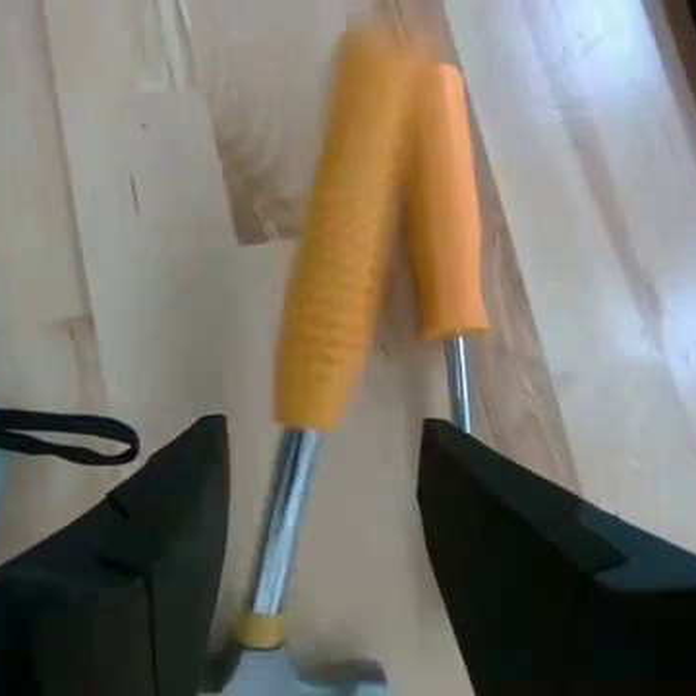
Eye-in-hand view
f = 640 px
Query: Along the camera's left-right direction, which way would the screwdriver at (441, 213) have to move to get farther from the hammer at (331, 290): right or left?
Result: right
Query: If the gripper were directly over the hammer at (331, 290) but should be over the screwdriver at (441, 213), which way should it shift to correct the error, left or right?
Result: right
